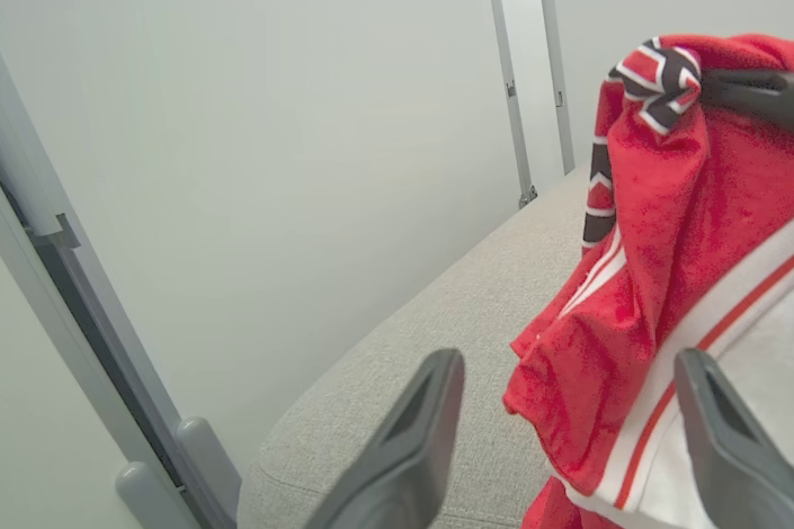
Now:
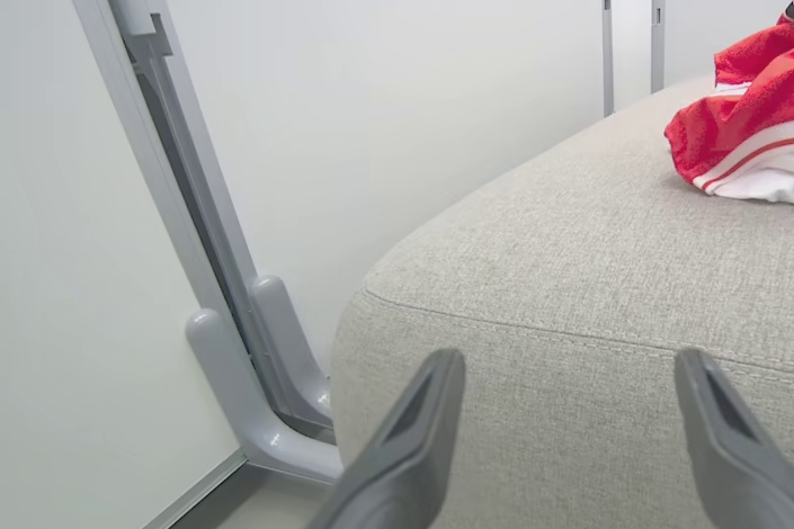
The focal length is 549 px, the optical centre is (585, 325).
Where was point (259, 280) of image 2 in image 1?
[183, 424]
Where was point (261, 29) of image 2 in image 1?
[164, 203]
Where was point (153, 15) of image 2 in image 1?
[58, 215]
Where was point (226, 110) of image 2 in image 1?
[137, 282]
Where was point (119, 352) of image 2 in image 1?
[55, 519]
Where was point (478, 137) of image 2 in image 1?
[392, 243]
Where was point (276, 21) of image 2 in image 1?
[177, 192]
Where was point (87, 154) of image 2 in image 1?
[8, 352]
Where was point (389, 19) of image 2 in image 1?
[289, 162]
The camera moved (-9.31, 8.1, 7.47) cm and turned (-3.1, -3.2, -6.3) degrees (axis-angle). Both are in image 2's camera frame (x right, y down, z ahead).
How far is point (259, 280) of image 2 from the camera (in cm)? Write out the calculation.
Match in image 1: (183, 424)
Lens distortion: too large to triangulate
Depth by eye: about 59.4 cm
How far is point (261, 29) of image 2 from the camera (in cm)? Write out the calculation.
Match in image 1: (164, 203)
Lens distortion: too large to triangulate
Depth by eye: about 54.8 cm
